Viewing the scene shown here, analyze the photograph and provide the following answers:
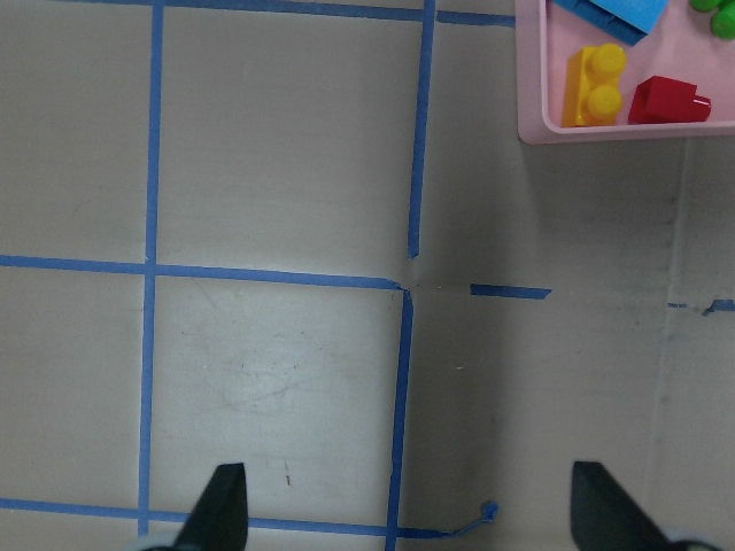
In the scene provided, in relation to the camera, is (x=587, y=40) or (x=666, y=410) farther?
(x=666, y=410)

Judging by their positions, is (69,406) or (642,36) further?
(69,406)

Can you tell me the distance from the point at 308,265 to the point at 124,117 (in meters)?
0.213

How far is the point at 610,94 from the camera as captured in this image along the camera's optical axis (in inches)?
16.44

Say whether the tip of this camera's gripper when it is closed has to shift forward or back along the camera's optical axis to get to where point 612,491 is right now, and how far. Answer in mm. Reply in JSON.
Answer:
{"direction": "back", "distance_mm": 35}

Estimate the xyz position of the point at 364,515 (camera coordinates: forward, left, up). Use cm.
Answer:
(51.6, 0.6, -23.1)

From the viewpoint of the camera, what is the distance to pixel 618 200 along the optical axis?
482mm

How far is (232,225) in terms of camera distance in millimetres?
491

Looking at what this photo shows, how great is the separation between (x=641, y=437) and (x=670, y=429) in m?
0.028

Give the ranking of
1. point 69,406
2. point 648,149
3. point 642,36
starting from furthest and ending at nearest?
point 69,406 > point 648,149 > point 642,36

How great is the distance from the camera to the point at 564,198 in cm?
48.3

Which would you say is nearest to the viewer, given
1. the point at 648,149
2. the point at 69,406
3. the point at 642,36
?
the point at 642,36

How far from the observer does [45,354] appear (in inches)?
19.92

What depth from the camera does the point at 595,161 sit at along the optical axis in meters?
0.479

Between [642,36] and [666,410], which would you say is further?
[666,410]

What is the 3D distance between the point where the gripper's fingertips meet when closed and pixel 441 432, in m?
0.362

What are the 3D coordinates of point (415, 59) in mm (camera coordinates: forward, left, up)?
(473, -40, 194)

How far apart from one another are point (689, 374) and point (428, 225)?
281 mm

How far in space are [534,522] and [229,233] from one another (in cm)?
40.1

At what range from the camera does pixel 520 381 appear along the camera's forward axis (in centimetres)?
50.0

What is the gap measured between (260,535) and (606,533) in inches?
18.47

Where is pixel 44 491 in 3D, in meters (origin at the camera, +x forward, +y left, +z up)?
(0.519, 0.320, -0.210)

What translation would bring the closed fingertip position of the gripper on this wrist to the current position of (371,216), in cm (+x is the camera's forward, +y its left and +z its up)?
(32.7, 1.2, 11.4)

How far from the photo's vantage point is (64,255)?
497 mm

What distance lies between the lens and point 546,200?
1.586 feet

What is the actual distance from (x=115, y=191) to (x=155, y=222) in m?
0.046

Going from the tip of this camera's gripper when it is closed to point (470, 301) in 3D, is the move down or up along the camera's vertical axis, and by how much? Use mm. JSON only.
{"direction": "up", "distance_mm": 36}
